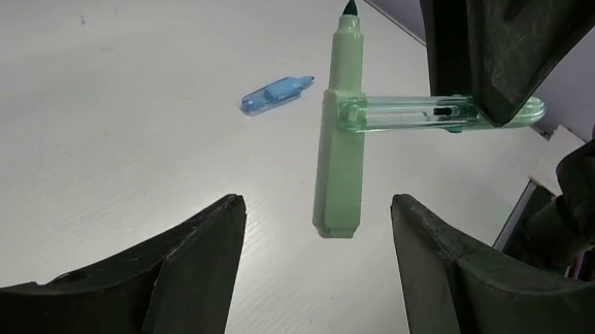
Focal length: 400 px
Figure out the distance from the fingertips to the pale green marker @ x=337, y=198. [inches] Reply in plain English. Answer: Straight-line range from the fingertips to the pale green marker @ x=337, y=198: 0.9 inches.
